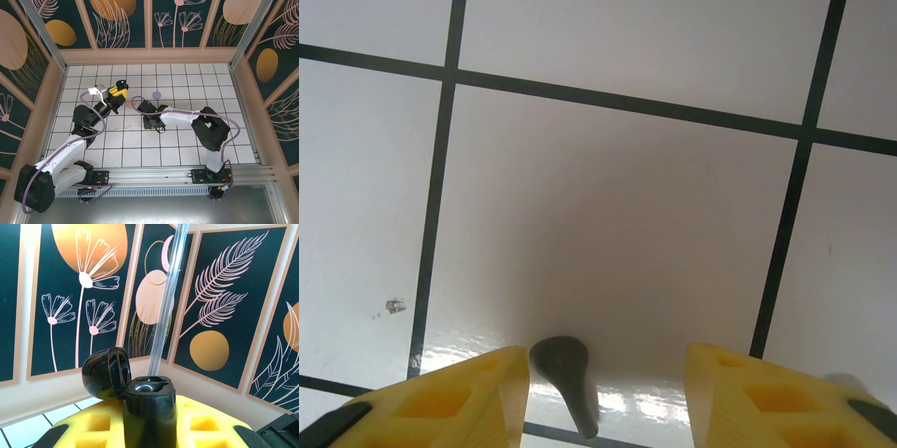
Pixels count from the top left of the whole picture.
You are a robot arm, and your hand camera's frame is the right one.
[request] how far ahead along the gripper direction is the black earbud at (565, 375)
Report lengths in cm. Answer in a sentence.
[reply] The approach-axis offset between the TCP and the black earbud at (565, 375) is 0.5 centimetres.
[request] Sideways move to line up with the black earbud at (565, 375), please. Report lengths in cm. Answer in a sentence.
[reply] Seen from the wrist camera, the black earbud at (565, 375) is offset from the fingertips by 1.1 centimetres left.
